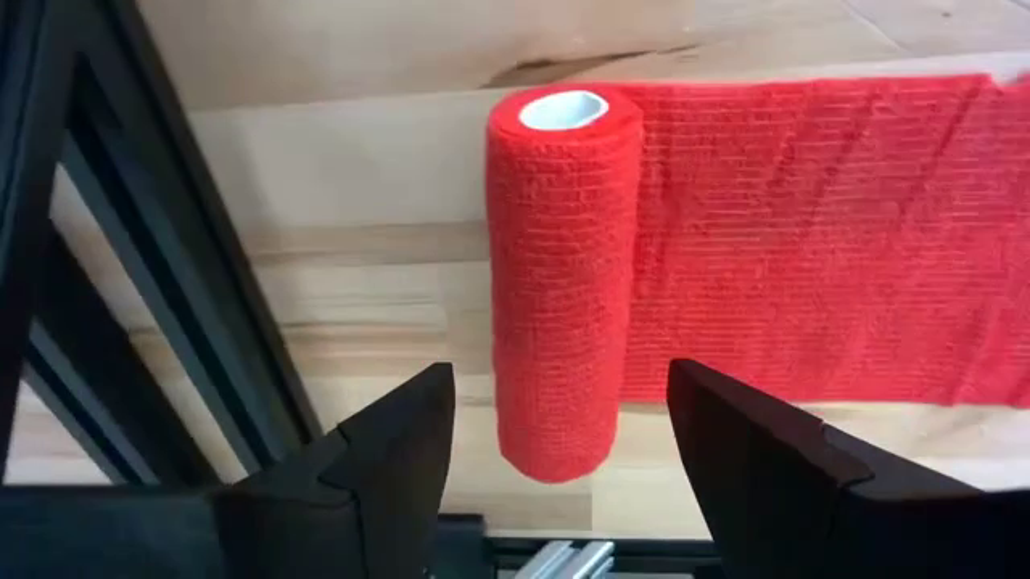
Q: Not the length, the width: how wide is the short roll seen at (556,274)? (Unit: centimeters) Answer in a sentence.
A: The span of the short roll seen at (556,274) from edge to edge is 3.2cm.
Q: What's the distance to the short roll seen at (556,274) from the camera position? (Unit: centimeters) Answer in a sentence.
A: The short roll seen at (556,274) is at a depth of 10.7cm.
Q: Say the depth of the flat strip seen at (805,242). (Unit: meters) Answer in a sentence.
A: Along the camera's viewing axis, the flat strip seen at (805,242) is 0.142m out.
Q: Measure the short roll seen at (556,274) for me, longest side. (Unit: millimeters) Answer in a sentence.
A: The physical length of the short roll seen at (556,274) comes to roughly 98mm.
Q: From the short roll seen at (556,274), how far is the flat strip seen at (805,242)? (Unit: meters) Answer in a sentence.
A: The real-world distance between the short roll seen at (556,274) and the flat strip seen at (805,242) is approximately 0.080m.
